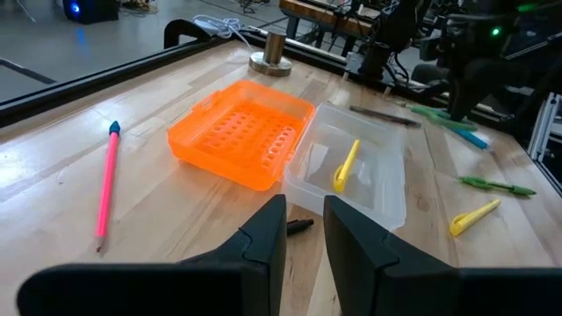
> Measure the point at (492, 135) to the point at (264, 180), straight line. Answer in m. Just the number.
0.599
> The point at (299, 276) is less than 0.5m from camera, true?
yes
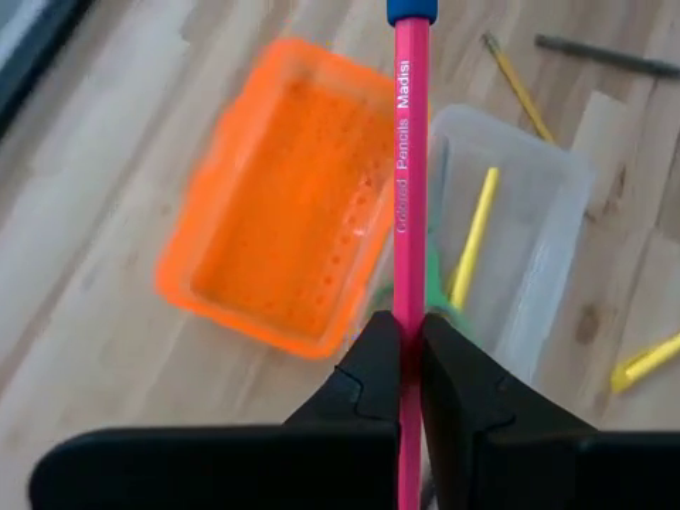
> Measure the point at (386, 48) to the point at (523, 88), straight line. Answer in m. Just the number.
0.125
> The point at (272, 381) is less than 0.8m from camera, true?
yes
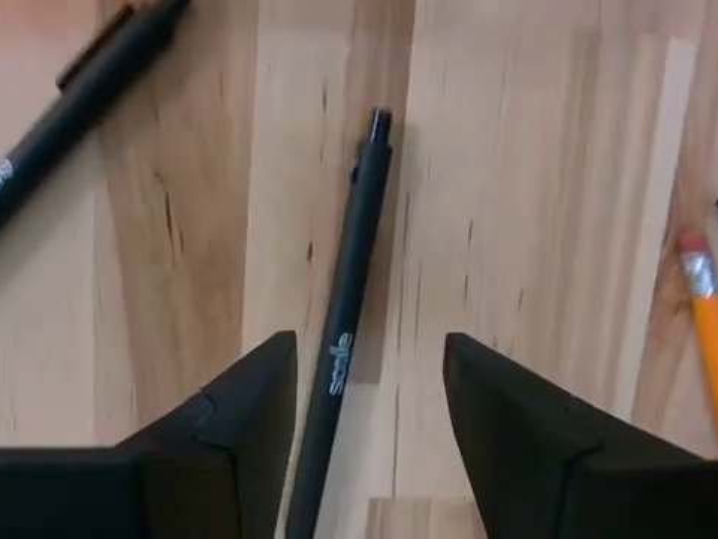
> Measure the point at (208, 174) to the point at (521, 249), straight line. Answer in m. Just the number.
0.099
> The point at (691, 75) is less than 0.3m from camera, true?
yes
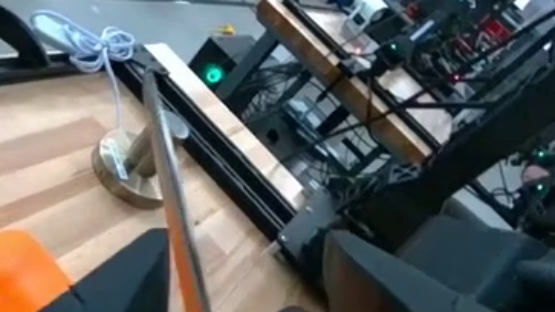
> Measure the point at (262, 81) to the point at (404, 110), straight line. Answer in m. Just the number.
0.657
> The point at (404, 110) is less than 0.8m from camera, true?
no
